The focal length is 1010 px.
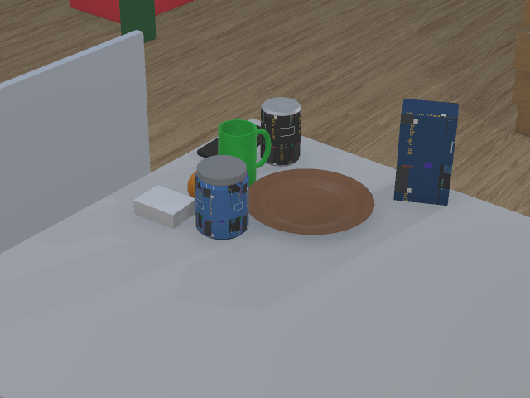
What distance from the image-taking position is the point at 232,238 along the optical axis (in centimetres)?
165.6

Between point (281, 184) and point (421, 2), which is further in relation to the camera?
point (421, 2)

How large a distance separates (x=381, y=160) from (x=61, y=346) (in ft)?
6.64

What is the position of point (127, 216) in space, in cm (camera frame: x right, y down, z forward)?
(-23.3, 3.0, 171.4)

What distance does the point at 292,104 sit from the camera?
1.85 meters

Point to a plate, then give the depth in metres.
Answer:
(310, 201), 1.756 metres

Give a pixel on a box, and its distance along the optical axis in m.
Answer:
(426,151), 1.713 m

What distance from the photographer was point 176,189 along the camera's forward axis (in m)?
1.80

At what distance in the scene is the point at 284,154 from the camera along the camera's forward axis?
1.86 metres

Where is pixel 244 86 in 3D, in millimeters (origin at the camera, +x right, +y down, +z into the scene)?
(-76, -420, 3789)

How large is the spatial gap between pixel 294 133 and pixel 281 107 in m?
0.05

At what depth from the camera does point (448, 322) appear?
147.2 cm

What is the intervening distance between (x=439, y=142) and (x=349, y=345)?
44.4cm

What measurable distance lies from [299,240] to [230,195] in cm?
14.1

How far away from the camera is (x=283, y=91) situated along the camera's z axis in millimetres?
3755

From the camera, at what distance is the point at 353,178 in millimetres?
1806

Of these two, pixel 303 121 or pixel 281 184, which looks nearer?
pixel 281 184

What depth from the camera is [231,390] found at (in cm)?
133.9

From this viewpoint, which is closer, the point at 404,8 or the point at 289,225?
the point at 289,225
